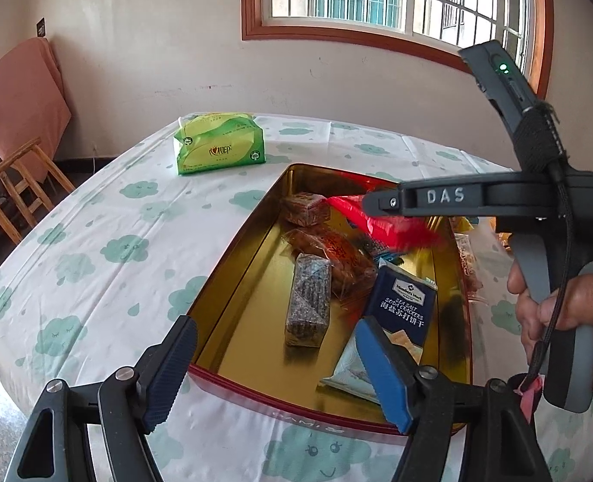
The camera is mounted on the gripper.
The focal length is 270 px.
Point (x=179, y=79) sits 1156 mm from the camera.
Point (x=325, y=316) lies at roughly 163 mm from the camera.
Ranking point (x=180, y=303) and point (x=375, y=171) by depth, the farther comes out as point (x=375, y=171).
